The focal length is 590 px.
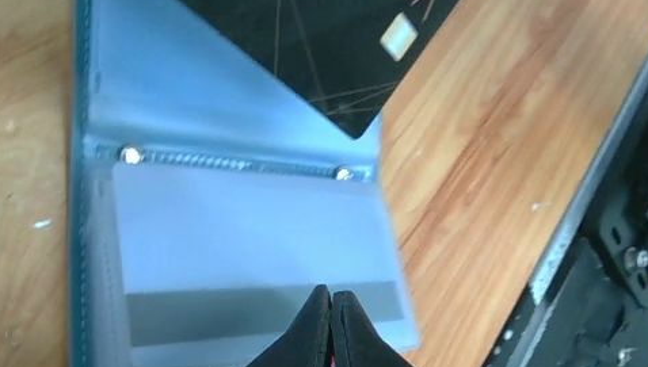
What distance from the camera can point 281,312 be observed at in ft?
0.522

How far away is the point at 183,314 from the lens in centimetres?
14.4

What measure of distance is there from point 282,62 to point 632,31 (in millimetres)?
289

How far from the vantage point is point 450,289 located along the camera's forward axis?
0.234 metres

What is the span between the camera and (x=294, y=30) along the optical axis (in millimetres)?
134

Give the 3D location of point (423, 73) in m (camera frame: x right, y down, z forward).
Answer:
(0.040, -0.043, 0.237)

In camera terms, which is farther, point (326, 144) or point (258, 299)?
point (326, 144)

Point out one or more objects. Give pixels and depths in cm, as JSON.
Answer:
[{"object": "grey-white card", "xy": [254, 320], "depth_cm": 15.4}]

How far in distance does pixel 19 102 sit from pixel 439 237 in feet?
0.504

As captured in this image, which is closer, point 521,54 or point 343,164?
point 343,164

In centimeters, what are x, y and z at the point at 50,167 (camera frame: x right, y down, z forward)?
(-7.0, -0.4, 15.2)

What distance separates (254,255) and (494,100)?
0.149m

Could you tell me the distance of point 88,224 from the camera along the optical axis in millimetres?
148

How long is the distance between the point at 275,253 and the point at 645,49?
29.6 centimetres

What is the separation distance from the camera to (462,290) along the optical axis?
0.237 metres

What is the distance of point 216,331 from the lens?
5.79 inches

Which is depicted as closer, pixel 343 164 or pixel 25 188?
pixel 25 188

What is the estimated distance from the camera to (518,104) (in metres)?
0.272
